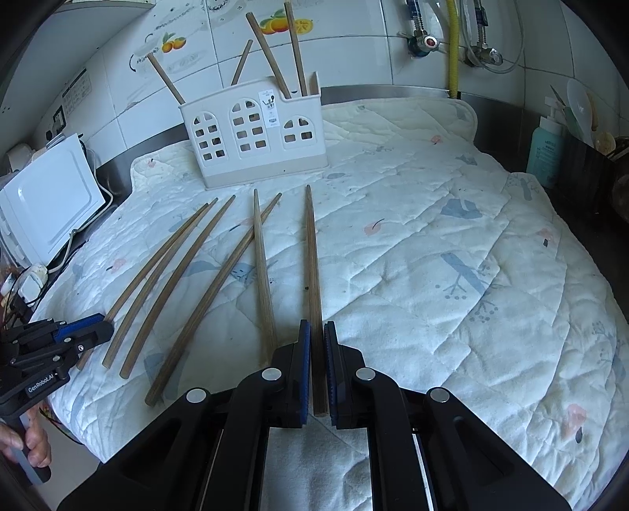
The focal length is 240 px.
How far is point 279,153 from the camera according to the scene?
297 millimetres

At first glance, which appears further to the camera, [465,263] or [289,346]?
[465,263]

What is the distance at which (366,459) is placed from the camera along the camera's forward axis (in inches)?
3.11

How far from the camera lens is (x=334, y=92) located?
1.188 feet

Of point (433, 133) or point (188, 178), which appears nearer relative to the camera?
point (433, 133)

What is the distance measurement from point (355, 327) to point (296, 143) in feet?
0.839

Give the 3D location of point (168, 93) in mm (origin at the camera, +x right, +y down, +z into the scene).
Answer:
(-326, -390, 362)

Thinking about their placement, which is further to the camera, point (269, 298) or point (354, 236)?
point (354, 236)

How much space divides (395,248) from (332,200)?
0.099m

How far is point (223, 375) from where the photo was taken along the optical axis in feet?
0.394

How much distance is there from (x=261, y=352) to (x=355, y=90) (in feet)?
1.465

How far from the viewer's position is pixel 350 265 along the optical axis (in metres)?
0.170

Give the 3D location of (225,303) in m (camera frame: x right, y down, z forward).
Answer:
(-0.062, 0.025, 0.161)

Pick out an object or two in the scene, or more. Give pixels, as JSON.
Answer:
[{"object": "teal bottle", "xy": [544, 153]}, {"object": "white appliance", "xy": [47, 204]}]

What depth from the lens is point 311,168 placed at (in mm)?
315

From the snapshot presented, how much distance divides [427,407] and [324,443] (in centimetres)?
5.4

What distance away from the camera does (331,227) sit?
0.207 metres

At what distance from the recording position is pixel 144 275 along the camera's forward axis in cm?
20.0
